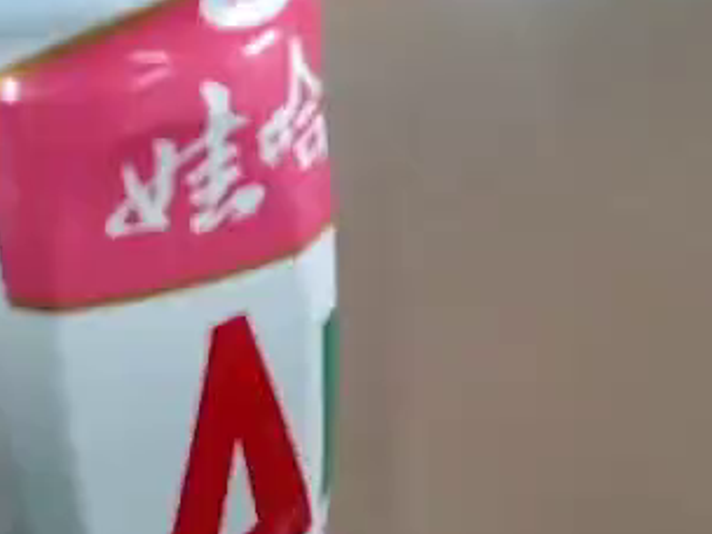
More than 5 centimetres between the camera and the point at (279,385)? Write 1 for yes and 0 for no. 1
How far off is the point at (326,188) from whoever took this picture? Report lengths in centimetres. It's 8.4 centimetres away.
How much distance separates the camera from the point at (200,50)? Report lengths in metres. Approximately 0.068 metres.
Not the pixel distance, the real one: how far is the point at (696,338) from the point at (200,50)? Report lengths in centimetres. Roughly 24.7 centimetres.
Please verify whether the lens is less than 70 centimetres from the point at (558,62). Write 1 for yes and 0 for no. 1
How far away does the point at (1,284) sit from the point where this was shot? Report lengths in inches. The camera is 2.7 inches from the point at (1,284).
